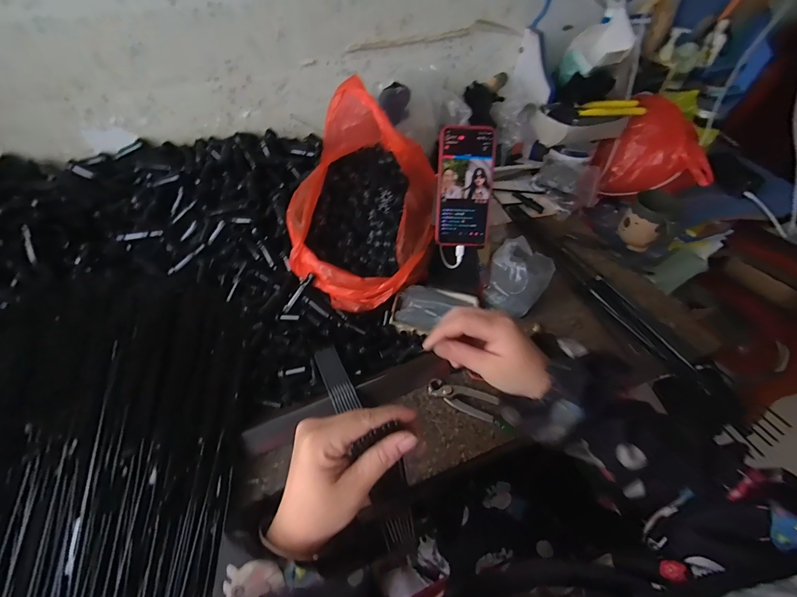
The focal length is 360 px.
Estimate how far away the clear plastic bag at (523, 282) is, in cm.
58.3
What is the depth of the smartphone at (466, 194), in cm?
51.7
